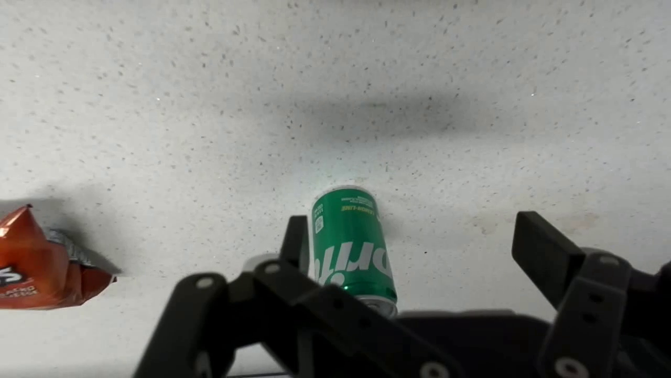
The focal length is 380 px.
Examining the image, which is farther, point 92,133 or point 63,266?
point 63,266

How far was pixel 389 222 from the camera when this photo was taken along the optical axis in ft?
1.169

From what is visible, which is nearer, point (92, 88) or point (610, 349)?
point (610, 349)

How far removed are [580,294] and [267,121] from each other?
218 mm

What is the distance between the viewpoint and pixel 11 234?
251mm

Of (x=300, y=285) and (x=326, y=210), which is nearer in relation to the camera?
(x=300, y=285)

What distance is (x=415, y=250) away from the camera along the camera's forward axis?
0.392 meters

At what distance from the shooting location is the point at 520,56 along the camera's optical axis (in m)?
0.250

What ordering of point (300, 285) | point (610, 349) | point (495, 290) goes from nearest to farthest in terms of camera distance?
point (610, 349) → point (300, 285) → point (495, 290)

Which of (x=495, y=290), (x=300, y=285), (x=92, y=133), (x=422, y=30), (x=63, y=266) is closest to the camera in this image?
(x=300, y=285)

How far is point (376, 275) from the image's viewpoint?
0.256 metres

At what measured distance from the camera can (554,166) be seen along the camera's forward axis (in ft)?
1.068

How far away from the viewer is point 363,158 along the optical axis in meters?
0.298

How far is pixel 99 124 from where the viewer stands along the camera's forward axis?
0.837 feet

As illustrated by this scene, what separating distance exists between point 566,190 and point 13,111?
1.408 feet

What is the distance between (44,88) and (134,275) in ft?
0.672

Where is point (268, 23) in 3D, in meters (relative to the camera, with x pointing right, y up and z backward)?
(-0.040, 0.092, -0.220)

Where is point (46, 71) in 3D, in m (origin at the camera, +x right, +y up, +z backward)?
(-0.173, 0.067, -0.227)

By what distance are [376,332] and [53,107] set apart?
263 mm

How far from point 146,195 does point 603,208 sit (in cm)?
41.5

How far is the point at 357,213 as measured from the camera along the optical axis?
0.294 m

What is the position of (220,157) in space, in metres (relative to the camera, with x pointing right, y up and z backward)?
(-0.088, 0.020, -0.284)

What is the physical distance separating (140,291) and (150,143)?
201mm
